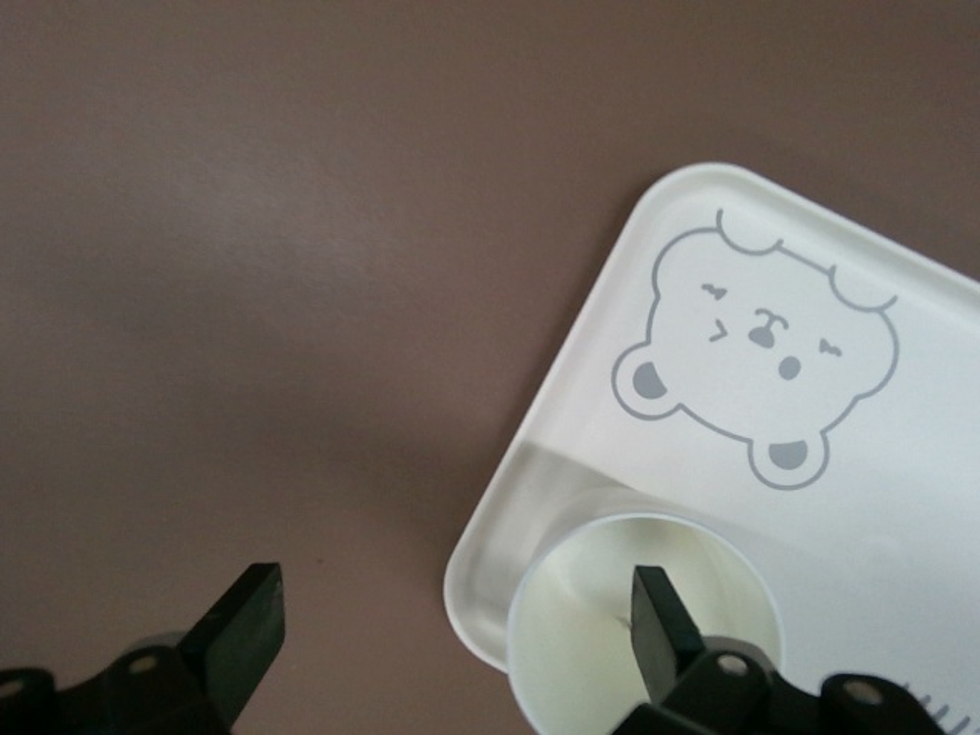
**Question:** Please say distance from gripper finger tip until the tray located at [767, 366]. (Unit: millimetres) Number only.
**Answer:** 156

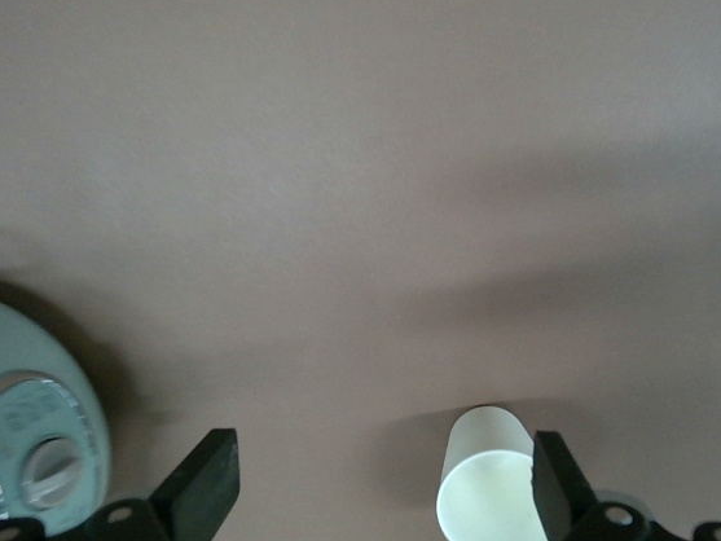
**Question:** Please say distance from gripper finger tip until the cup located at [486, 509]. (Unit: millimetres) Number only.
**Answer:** 221

